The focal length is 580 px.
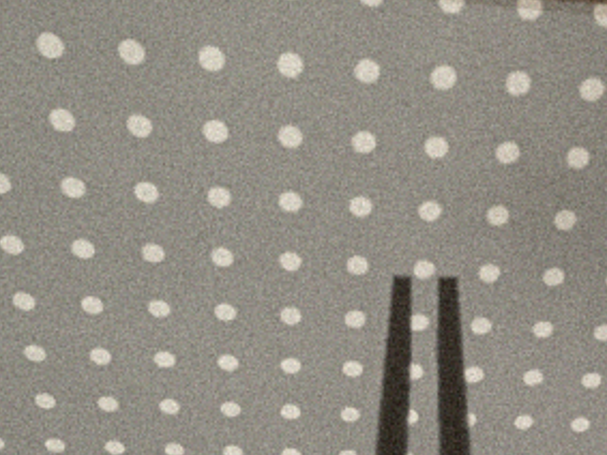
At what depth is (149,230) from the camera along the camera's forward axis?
145mm

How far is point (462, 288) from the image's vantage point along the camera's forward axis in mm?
139

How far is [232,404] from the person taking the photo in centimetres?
16.9

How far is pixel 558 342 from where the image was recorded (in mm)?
143

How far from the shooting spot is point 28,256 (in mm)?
154

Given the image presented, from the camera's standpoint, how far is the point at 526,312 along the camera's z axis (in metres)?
0.140

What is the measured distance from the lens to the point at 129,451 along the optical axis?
183 mm
